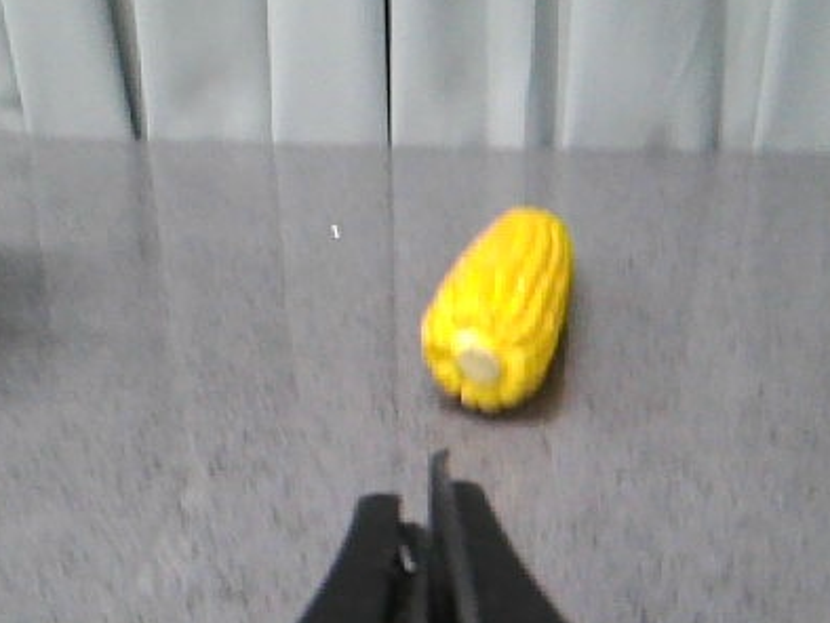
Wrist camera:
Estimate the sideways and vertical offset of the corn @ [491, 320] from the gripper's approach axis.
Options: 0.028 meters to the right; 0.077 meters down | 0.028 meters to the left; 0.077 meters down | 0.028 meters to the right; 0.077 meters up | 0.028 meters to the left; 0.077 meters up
0.028 meters to the right; 0.077 meters down
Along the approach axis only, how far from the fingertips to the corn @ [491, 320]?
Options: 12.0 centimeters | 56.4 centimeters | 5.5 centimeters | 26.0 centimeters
26.0 centimeters
